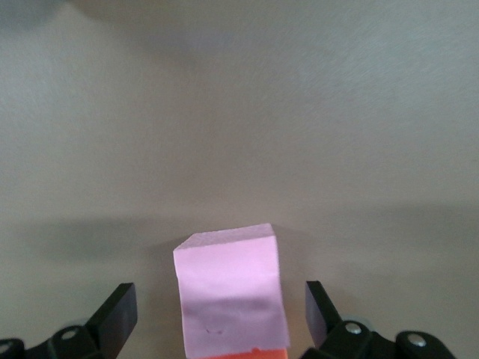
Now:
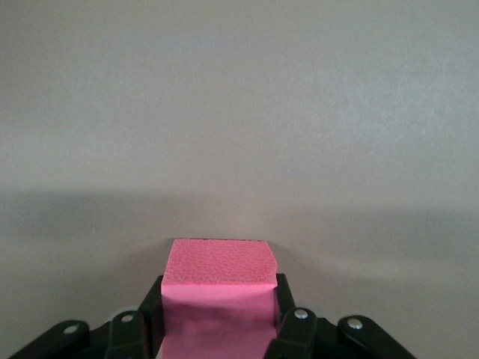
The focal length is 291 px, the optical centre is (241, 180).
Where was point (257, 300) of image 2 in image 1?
out of view
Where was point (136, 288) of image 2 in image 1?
[157, 79]
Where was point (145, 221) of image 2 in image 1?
[158, 11]
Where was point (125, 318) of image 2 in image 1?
on the gripper
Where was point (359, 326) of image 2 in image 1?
on the gripper
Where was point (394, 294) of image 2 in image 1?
[403, 55]
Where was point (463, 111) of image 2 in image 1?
out of view
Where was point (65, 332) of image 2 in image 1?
on the gripper
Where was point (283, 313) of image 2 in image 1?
on the gripper
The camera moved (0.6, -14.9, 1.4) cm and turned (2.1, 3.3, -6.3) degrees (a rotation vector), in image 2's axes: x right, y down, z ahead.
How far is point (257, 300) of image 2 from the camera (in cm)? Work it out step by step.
Same point in image 1: out of view, so can't triangulate
Estimated depth ≈ 13.4 cm
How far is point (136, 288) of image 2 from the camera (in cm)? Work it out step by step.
Same point in image 1: (157, 79)
Lens distortion: small
Corrected for the turn = (157, 79) rotated by (-2.1, -3.3, 6.3) degrees = (151, 80)
Disparity in y = 80 - 288 = -208 px
Pixels from centre = 80 - 180 = -100 px
Depth = (focal length · move down - pixels from centre · move ahead) / disparity = (291 · (-14.9) - (-100) · 1.4) / (-208) = (-4335.9 - (-140)) / (-208) = -4195.9 / (-208) = 20.2 cm
